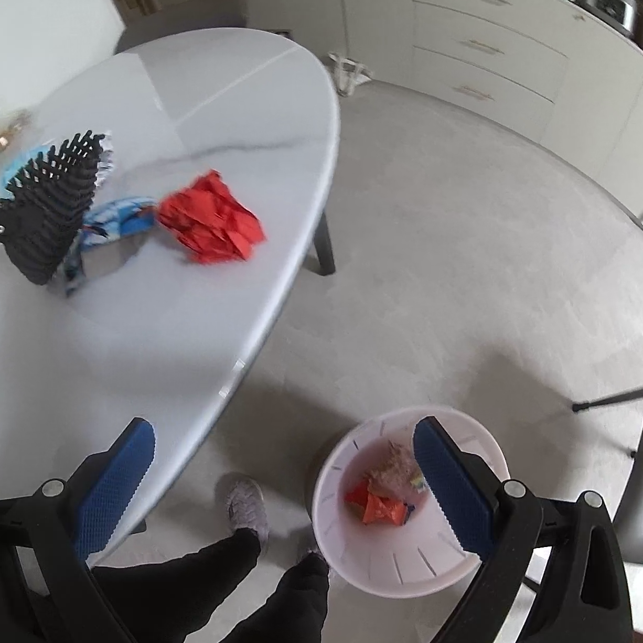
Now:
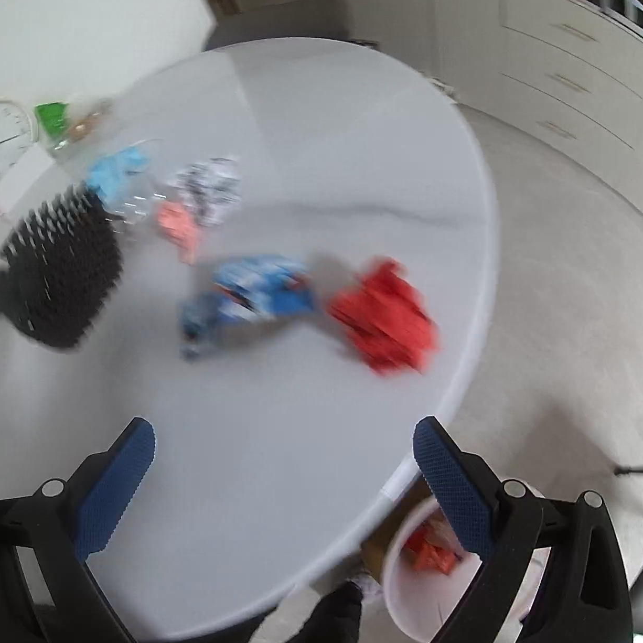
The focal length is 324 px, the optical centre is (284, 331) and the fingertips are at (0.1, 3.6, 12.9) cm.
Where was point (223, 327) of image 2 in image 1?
[83, 256]
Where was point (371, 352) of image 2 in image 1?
[195, 246]
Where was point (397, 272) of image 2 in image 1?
[216, 178]
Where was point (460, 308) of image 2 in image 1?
[292, 206]
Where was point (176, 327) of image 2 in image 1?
[60, 273]
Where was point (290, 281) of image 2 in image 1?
[137, 209]
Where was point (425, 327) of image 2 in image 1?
[245, 220]
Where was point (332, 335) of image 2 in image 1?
[172, 247]
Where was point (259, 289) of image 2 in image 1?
[111, 220]
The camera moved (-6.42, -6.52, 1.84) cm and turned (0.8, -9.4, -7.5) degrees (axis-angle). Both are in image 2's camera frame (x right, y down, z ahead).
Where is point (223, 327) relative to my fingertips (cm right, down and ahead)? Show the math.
In image 1: (83, 256)
Lens distortion: too large to triangulate
Depth by eye ≈ 23.2 cm
Right of the camera = (x - centre x) · depth / focal length = (223 - 284) · 23.2 / 324 = -4.4 cm
Down from the camera = (y - centre y) · depth / focal length = (327 - 331) · 23.2 / 324 = -0.3 cm
From the fingertips = (right, down, depth) - fingertips = (-4.4, -0.3, 23.2) - (0.1, 3.6, 12.9) = (-4.5, -3.9, 10.3) cm
Between the fingers? no
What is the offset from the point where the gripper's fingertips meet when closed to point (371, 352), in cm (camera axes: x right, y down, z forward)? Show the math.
In image 1: (195, 246)
Lens distortion: small
Corrected for the turn = (195, 246) rotated by (-0.8, 9.4, 7.5) degrees = (261, 246)
Parallax in x = 261 - 371 = -110 px
Pixels from centre = 261 - 284 = -23 px
Depth = (focal length · move right - pixels from centre · move ahead) / parallax = (324 · (-6.42) - (-23) · 1.84) / (-110) = (-2080.08 - (-42.32)) / (-110) = -2037.76 / (-110) = 18.5 cm
Right of the camera = (x - centre x) · depth / focal length = (371 - 284) · 18.5 / 324 = 5.0 cm
Down from the camera = (y - centre y) · depth / focal length = (352 - 331) · 18.5 / 324 = 1.2 cm
From the fingertips = (right, down, depth) - fingertips = (5.0, 1.2, 18.5) - (0.1, 3.6, 12.9) = (4.9, -2.4, 5.6) cm
Between the fingers? no
